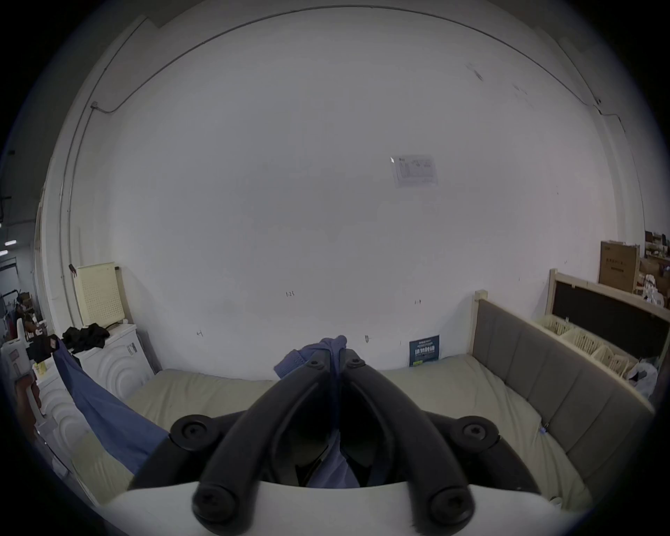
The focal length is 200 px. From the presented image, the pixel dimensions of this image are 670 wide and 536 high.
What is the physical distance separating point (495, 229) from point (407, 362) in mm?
889

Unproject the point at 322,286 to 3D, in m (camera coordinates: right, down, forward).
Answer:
(-0.061, 0.084, 0.918)

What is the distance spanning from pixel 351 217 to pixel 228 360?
1068mm

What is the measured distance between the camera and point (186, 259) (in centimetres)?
92.1

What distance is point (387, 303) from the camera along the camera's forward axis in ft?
3.03

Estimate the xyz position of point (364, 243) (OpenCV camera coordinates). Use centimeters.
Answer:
(13.1, -11.4, 88.7)

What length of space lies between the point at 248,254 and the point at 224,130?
732 millimetres

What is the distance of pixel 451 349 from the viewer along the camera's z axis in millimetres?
947

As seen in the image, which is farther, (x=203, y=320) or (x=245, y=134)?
(x=203, y=320)

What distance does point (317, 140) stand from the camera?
0.82m

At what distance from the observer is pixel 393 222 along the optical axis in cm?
87.0

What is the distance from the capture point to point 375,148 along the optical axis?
0.82 m

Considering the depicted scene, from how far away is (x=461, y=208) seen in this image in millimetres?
847

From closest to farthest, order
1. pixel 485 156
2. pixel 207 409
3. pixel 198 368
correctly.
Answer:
pixel 207 409 → pixel 485 156 → pixel 198 368

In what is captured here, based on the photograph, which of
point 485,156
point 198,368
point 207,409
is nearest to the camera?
point 207,409

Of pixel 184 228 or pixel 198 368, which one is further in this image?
pixel 198 368

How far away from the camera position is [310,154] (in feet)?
2.74

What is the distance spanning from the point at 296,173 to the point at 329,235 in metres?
0.33

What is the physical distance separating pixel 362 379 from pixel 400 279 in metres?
0.88

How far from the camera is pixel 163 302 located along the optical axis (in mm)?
967

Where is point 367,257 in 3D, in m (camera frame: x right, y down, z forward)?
(0.148, -0.051, 0.895)

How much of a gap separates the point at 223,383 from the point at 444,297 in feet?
4.27

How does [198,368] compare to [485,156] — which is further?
[198,368]
